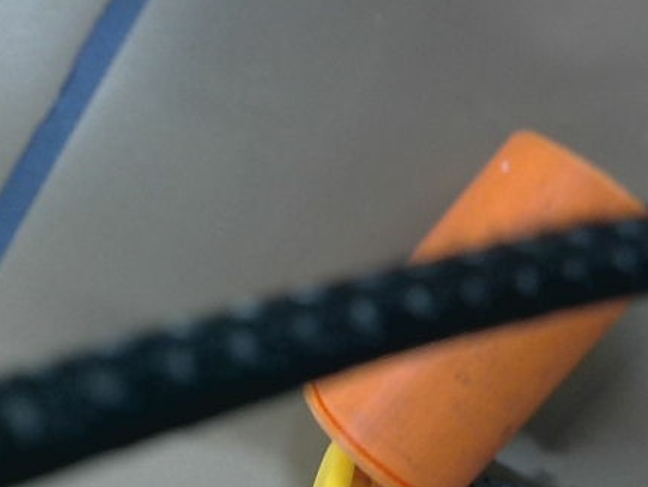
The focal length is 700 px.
When the surface at <377, 347> and the surface at <489, 107> are compared by camera distance, the farther is the surface at <489, 107>.
The image puts the surface at <145, 92> at a depth of 19.8cm.
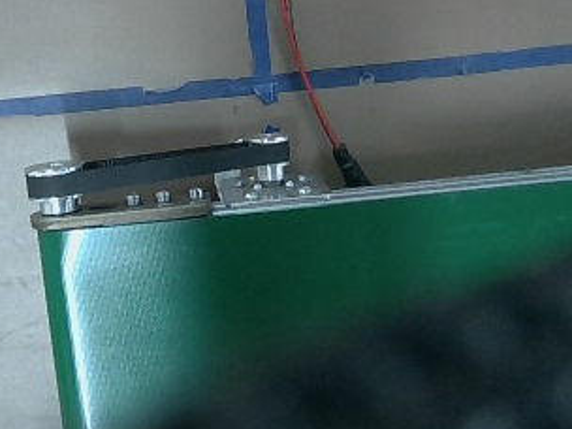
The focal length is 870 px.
The image puts the surface at <268, 303> at a depth of 39.8cm.
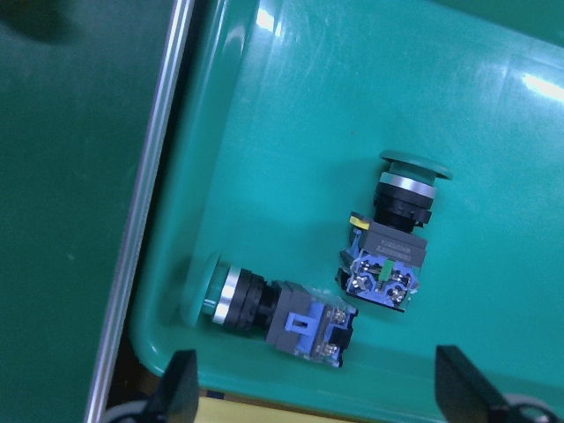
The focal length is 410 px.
The image puts the surface at <322, 202> at a depth of 23.0cm.
